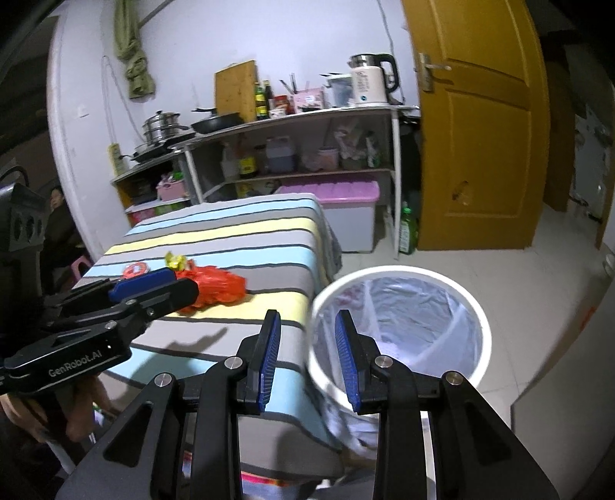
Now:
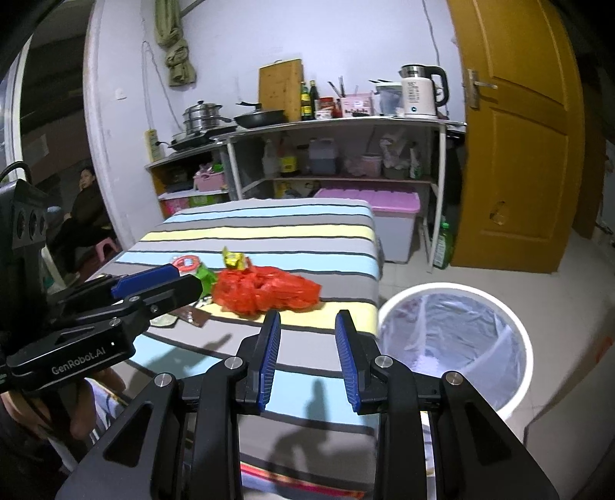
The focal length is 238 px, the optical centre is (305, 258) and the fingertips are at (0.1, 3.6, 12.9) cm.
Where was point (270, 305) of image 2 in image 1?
[202, 301]
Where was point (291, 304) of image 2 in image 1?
[220, 298]
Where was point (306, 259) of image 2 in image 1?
[243, 255]
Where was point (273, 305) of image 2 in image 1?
[204, 301]
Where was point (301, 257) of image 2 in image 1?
[239, 254]
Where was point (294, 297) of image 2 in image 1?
[222, 292]
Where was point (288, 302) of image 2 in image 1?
[217, 297]
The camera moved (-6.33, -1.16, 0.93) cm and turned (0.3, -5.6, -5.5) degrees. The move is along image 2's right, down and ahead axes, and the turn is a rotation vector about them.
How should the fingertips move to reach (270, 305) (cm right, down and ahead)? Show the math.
Match in image 1: (202, 301)
Lens distortion: too large to triangulate
Estimated depth ≈ 26.7 cm
Right of the camera ≈ -4.1 cm
Down from the camera ≈ 5.4 cm
Offset = (right, down, depth) - fingertips = (-4.1, 5.4, 26.7) - (0.1, 3.6, 12.9) = (-4.2, 1.8, 13.8) cm
Between the fingers? no
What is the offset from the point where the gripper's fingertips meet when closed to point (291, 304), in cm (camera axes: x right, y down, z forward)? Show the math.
Match in image 1: (220, 298)
Lens distortion: too large to triangulate
Estimated depth ≈ 26.8 cm
Right of the camera = (x - centre x) · depth / focal length = (291 - 305) · 26.8 / 238 = -1.6 cm
Down from the camera = (y - centre y) · depth / focal length = (304 - 258) · 26.8 / 238 = 5.2 cm
Offset = (right, down, depth) - fingertips = (-1.6, 5.2, 26.8) - (0.1, 3.6, 12.9) = (-1.7, 1.6, 13.9) cm
Between the fingers? no
